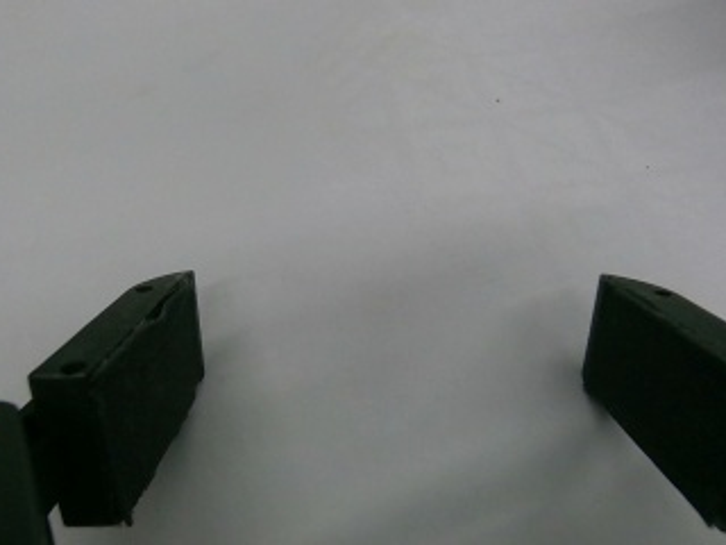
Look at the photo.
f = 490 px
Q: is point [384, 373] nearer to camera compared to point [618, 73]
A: Yes.
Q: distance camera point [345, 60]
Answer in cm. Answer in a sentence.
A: From where the picture was taken, point [345, 60] is about 15.2 cm away.
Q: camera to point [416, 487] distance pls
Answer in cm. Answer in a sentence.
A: The depth of point [416, 487] is 9.6 cm.
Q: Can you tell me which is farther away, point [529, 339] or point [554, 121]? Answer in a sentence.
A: Between point [529, 339] and point [554, 121], the greater distance from the camera belongs to point [554, 121].
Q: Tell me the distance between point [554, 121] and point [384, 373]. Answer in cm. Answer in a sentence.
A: From point [554, 121] to point [384, 373] it is 9.0 cm.
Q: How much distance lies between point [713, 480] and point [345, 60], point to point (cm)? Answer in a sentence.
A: A string stretched from point [713, 480] to point [345, 60] would measure 13.7 cm.
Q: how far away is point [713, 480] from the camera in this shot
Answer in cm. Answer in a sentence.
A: The distance from the camera to point [713, 480] comes out to 6.4 cm.
